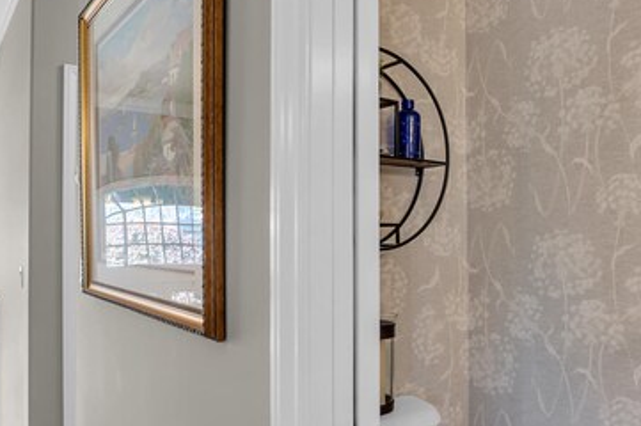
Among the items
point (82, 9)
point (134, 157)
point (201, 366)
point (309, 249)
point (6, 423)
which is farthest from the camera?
point (6, 423)

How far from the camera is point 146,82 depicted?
1.38 meters

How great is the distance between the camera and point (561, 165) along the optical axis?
69.3 inches

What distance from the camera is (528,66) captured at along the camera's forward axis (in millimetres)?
1876

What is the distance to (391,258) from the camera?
1.92 m

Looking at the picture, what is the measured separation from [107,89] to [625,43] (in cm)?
142

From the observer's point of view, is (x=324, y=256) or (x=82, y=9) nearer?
(x=324, y=256)

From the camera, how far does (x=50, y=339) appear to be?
296cm

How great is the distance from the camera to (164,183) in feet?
4.21

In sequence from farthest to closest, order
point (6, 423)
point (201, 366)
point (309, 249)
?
point (6, 423)
point (201, 366)
point (309, 249)

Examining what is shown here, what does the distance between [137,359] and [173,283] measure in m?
0.32

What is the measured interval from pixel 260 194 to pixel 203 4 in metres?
0.37

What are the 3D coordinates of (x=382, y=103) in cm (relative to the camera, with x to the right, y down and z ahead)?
(20, -33, 185)

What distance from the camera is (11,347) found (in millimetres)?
3341

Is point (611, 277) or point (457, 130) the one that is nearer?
point (611, 277)

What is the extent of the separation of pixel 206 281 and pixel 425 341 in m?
1.12

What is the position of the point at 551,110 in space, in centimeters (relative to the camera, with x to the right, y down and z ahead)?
(72, -32, 180)

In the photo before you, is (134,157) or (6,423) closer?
(134,157)

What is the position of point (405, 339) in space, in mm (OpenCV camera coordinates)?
(281, 415, 1918)

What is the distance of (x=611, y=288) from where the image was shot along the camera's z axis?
162 centimetres

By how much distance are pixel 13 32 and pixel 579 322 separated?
3224 millimetres

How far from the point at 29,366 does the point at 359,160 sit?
8.39ft

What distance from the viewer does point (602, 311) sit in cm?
164
